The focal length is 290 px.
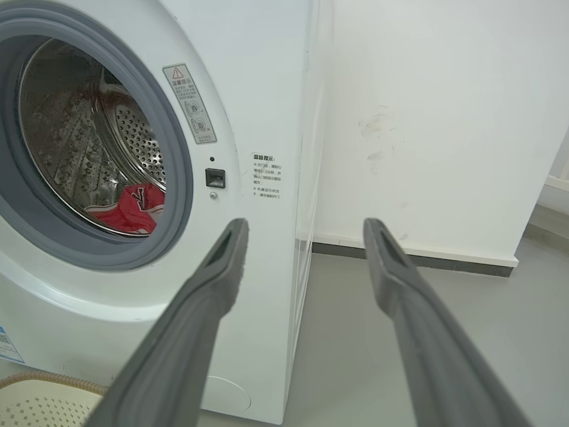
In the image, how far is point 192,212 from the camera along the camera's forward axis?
1.212 ft

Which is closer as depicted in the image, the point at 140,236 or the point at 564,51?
the point at 140,236

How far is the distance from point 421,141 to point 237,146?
689 mm

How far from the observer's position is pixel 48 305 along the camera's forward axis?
1.578 ft

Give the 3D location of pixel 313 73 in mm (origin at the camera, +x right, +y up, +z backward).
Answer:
(30, 146, -303)

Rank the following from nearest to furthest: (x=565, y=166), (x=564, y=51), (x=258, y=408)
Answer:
(x=258, y=408)
(x=564, y=51)
(x=565, y=166)

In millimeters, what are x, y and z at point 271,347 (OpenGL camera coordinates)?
(-19, -194, -426)

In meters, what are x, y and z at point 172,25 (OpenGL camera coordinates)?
(-0.104, 0.175, -0.272)

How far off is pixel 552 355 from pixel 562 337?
0.302 ft

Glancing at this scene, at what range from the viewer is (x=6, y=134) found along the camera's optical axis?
1.451 feet

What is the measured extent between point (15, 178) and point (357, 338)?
2.446ft

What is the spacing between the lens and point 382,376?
0.626 metres

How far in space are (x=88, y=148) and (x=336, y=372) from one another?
0.770 meters

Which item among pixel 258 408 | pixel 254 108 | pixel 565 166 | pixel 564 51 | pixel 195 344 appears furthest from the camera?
pixel 565 166

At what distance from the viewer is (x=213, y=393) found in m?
0.496

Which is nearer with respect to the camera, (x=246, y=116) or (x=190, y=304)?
(x=190, y=304)

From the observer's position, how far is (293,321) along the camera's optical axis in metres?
0.441

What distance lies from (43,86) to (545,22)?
108.0cm

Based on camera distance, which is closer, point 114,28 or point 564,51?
point 114,28

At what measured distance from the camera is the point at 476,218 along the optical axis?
865 millimetres

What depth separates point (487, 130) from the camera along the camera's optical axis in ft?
2.492

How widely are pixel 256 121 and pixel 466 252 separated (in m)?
0.912

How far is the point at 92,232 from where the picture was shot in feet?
1.660
